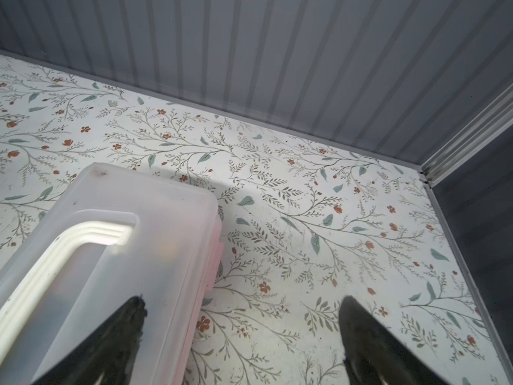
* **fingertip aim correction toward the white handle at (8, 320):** left by 150 mm, down by 50 mm
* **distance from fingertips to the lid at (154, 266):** 112 mm
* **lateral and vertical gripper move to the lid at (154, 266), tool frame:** left by 70 mm, down by 50 mm
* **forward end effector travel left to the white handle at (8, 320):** 30 mm
